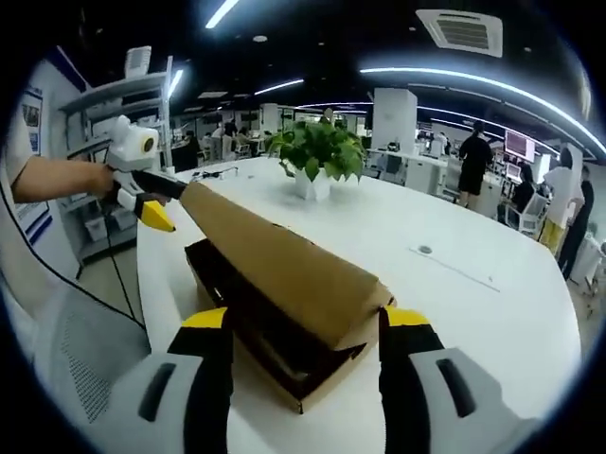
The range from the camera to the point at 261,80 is 4.376 meters.
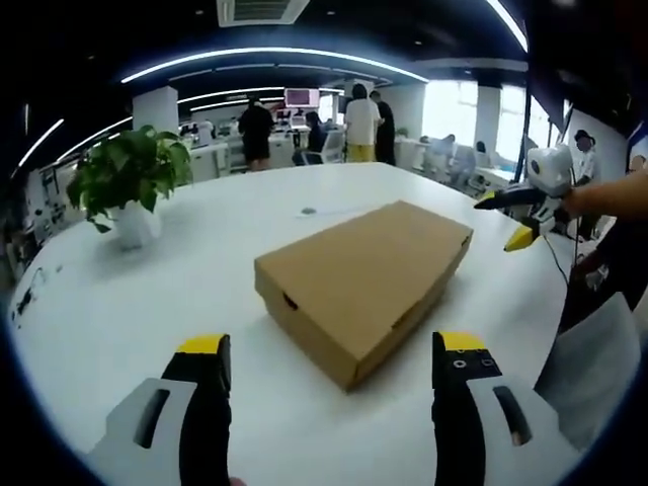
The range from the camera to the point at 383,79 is 4.733 meters.
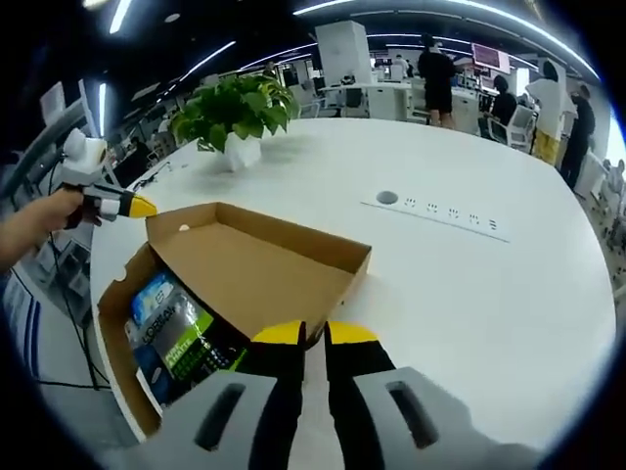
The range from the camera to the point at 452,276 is 0.222 meters.
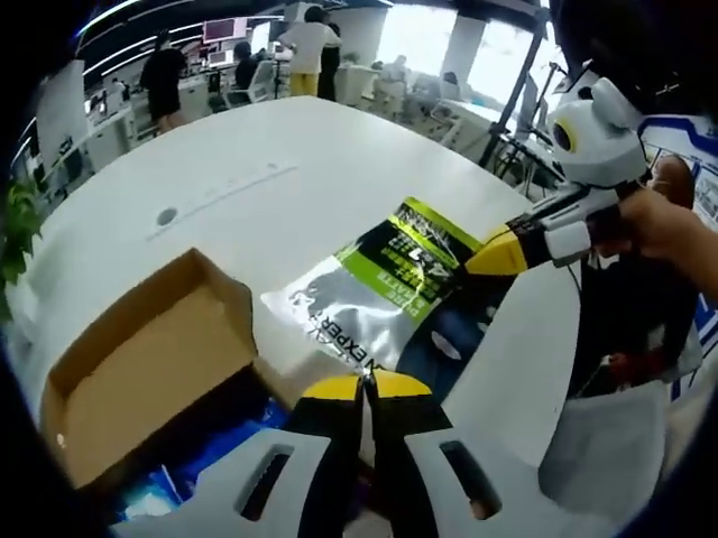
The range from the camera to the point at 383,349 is 0.132 meters.
